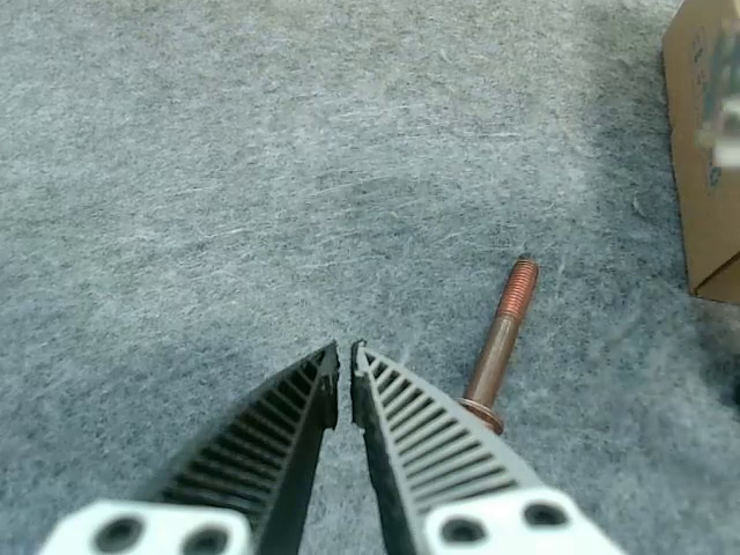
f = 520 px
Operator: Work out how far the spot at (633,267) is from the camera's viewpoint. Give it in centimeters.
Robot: It's roughly 20.2 cm from the lens.
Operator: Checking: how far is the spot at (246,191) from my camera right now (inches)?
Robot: Estimated at 8.5 in.
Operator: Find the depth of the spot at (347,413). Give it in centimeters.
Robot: That's 17.3 cm.
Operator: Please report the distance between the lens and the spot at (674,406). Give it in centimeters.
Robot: Looks like 17.6 cm.
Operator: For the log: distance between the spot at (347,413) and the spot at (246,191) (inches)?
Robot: 4.0 in
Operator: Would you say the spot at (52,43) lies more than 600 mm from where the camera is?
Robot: No
